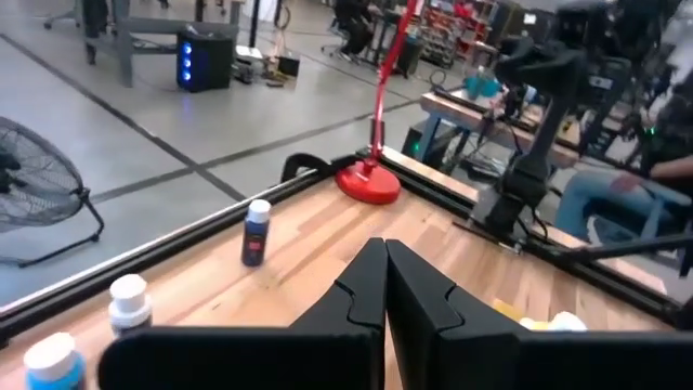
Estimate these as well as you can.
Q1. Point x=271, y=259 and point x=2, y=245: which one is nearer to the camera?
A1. point x=271, y=259

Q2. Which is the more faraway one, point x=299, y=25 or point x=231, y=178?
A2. point x=299, y=25

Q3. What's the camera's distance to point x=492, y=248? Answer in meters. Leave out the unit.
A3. 0.72

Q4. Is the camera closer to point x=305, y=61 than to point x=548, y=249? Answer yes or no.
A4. no

